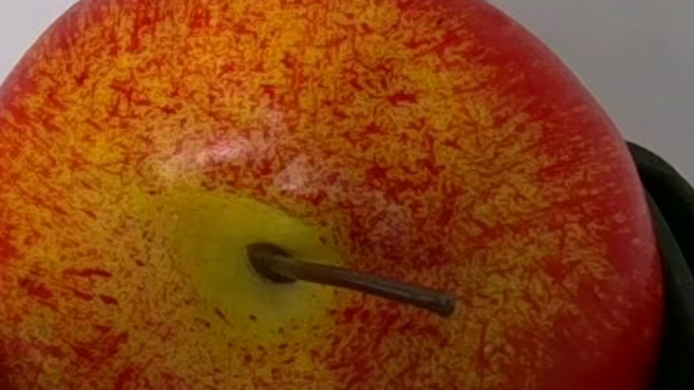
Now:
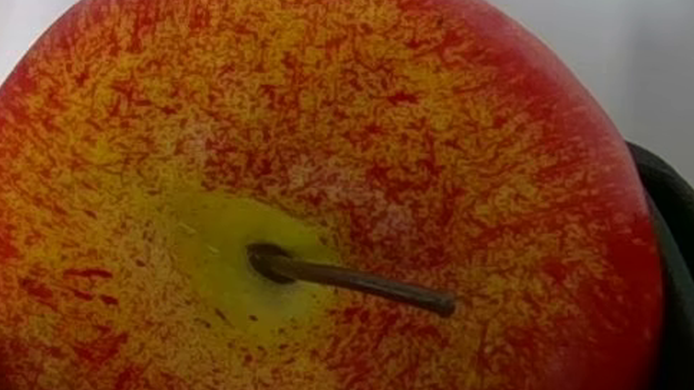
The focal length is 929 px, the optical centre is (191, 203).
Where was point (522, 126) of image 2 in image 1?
on the gripper
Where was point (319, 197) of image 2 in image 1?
moved
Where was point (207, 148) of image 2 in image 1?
moved
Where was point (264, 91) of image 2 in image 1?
moved
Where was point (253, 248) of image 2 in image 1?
moved
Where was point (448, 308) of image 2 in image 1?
on the gripper
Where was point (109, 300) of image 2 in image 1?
moved
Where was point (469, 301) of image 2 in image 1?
on the gripper
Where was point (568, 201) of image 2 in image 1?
on the gripper
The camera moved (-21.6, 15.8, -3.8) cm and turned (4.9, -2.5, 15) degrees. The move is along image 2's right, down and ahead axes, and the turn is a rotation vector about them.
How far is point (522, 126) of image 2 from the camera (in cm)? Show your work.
In image 1: it moves with the camera, so can't triangulate
Depth ≈ 9.4 cm
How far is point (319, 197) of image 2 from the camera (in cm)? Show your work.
In image 1: it moved, so can't triangulate
Depth ≈ 9.1 cm
